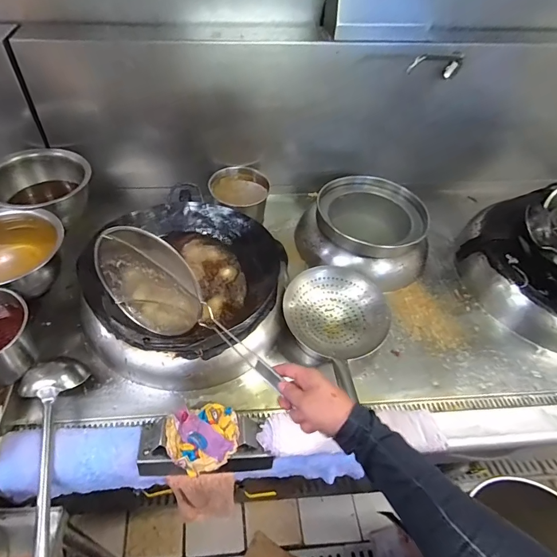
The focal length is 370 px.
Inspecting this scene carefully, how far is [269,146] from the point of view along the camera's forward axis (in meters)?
1.428

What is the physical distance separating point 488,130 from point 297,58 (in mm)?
754

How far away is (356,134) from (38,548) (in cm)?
140.0

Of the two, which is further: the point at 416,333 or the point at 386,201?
the point at 386,201

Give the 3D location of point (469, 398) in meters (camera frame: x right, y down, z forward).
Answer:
(0.421, 0.270, 0.888)

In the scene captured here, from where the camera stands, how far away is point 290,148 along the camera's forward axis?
141.6cm

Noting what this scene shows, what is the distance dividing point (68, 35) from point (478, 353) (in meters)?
1.420

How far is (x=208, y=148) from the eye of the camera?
1.255 metres

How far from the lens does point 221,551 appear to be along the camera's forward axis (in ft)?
4.079

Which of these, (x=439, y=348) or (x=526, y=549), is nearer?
(x=526, y=549)

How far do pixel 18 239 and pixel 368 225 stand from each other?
0.997m

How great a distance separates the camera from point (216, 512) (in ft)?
2.905

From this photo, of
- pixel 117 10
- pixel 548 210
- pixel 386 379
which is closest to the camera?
pixel 386 379

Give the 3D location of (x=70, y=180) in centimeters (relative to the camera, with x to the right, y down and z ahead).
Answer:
(-64.5, -30.3, 107.5)

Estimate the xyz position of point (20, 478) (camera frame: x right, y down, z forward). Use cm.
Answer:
(-47.2, 36.6, 62.9)

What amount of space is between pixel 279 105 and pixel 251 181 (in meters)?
0.354

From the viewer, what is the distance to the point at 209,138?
48.97 inches

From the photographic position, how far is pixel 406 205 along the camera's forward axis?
119.8 cm

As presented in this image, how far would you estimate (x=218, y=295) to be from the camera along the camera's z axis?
0.850m

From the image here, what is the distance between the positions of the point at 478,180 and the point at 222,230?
1.123m

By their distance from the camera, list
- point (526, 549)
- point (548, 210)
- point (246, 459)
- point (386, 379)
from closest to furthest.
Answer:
point (526, 549), point (246, 459), point (386, 379), point (548, 210)

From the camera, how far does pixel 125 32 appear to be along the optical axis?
1.063 m

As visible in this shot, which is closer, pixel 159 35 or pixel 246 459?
pixel 246 459
